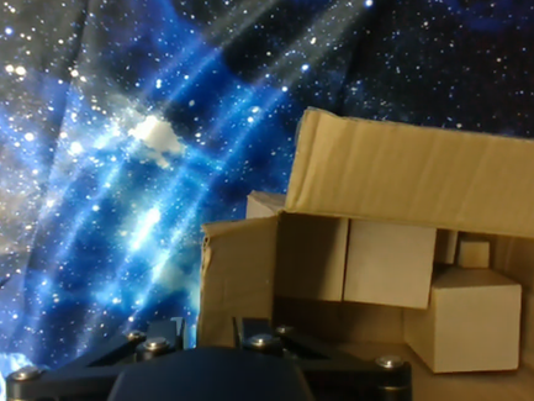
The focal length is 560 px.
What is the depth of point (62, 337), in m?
0.43
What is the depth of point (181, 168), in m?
0.43
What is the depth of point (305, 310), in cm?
43.0
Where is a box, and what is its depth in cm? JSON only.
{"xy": [464, 332], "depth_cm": 37.4}
